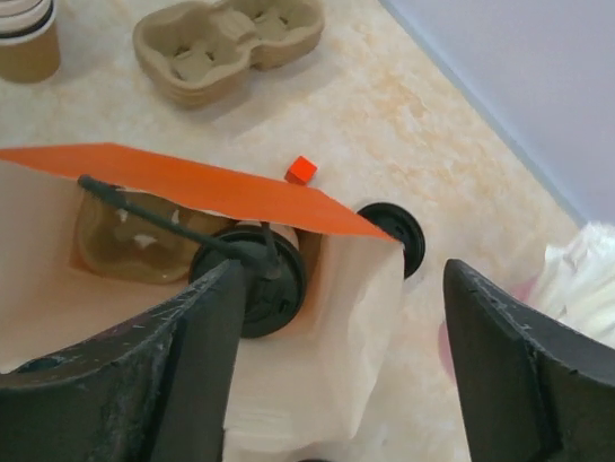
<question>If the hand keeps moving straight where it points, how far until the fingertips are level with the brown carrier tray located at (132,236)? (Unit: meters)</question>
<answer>approximately 0.172 m</answer>
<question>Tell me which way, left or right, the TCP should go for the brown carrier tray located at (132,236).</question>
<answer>left</answer>
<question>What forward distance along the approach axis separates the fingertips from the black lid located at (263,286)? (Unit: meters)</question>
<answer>approximately 0.103 m</answer>
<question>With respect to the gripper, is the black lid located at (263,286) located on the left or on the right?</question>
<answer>left</answer>
